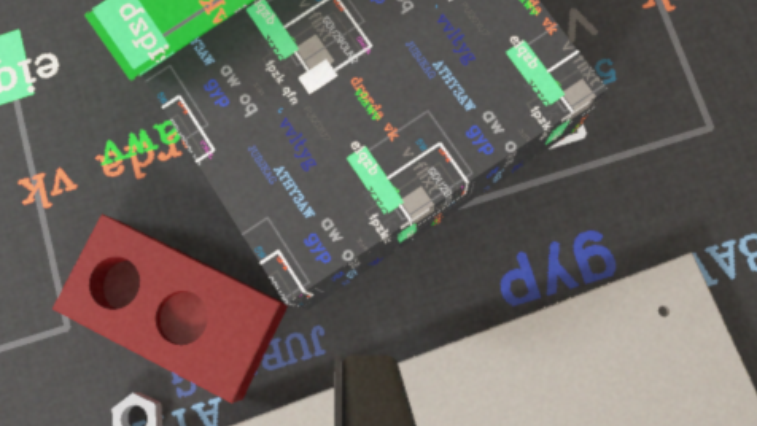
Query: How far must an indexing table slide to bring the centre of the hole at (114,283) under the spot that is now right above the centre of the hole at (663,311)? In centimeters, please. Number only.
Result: 20
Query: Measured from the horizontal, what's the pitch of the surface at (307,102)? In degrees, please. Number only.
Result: 0
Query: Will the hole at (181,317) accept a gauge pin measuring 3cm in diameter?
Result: No.
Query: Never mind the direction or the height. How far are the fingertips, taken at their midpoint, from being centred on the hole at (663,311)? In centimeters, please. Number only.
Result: 13
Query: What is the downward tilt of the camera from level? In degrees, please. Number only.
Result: 81
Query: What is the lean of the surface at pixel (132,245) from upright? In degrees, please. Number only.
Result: 90
